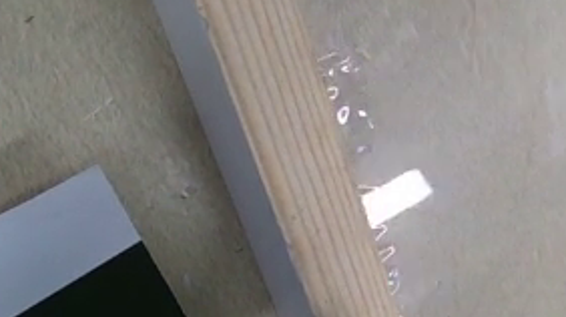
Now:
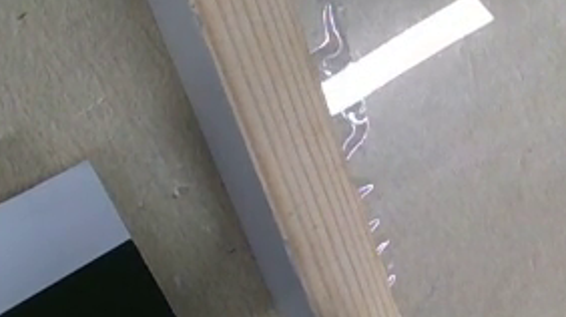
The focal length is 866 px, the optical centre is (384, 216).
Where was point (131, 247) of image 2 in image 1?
[141, 248]
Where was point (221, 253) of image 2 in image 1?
[230, 252]
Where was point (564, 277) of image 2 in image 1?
out of view
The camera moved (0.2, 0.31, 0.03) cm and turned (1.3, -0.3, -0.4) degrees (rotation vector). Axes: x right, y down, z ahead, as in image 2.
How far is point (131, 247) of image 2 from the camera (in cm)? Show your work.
In image 1: (141, 248)
Lens distortion: small
With the camera's turn undone = (141, 248) rotated by (-1.3, 0.3, 0.4) degrees = (145, 266)
Disparity in y = 266 - 247 = 19 px
Pixels from centre = 266 - 216 = 50 px
Depth = (focal length * move down - pixels from centre * move ahead) / disparity = (866 * 0.31 - 50 * 0.03) / 19 = (268.46 - 1.5) / 19 = 266.96 / 19 = 14.1 cm
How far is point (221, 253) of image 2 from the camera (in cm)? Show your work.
In image 1: (230, 252)
Lens distortion: small
With the camera's turn undone = (230, 252) rotated by (-1.3, 0.3, 0.4) degrees = (234, 271)
Disparity in y = 271 - 253 = 18 px
Pixels from centre = 271 - 216 = 55 px
Depth = (focal length * move down - pixels from centre * move ahead) / disparity = (866 * 0.31 - 55 * 0.03) / 18 = (268.46 - 1.65) / 18 = 266.81 / 18 = 14.8 cm
